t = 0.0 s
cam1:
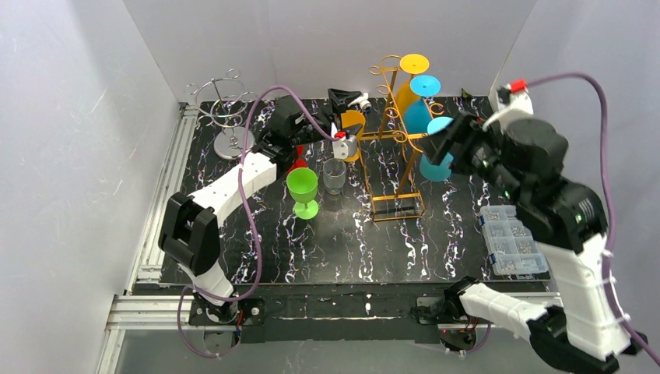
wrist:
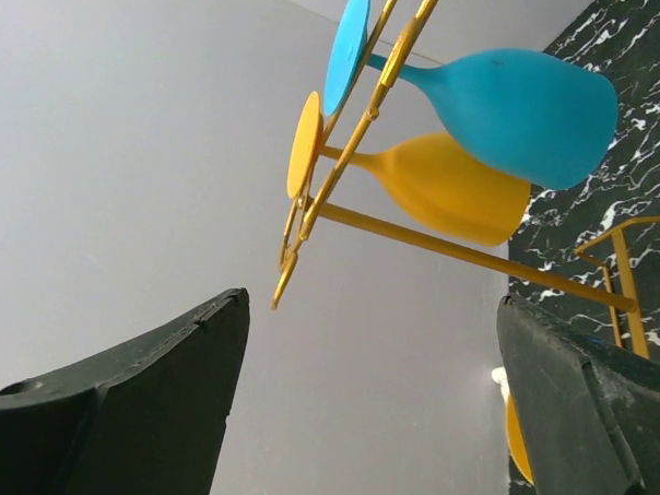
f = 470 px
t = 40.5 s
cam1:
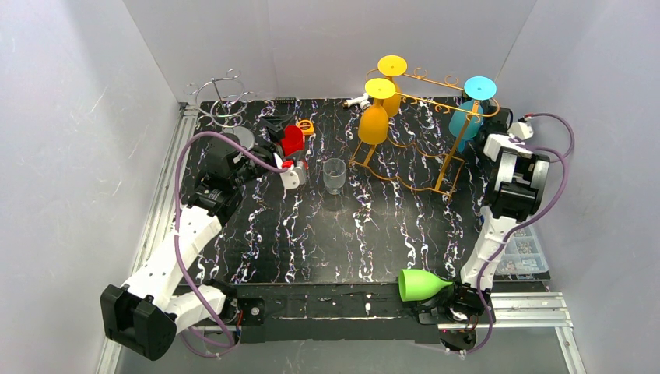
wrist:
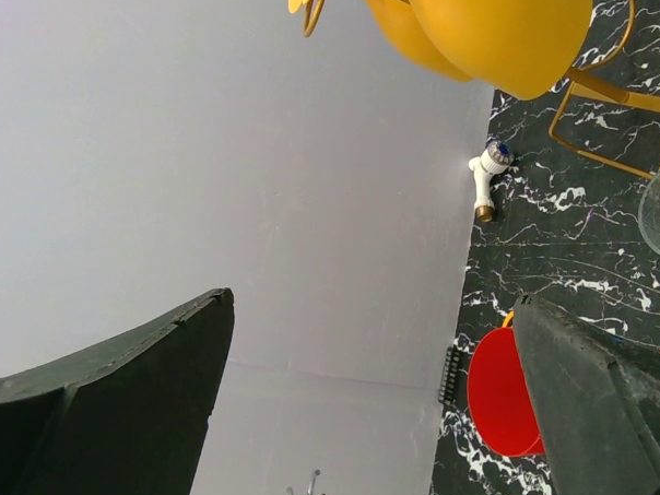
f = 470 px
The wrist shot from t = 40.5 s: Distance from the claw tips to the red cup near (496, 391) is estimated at twenty-four centimetres.
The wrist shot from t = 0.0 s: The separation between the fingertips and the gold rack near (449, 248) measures twenty centimetres.
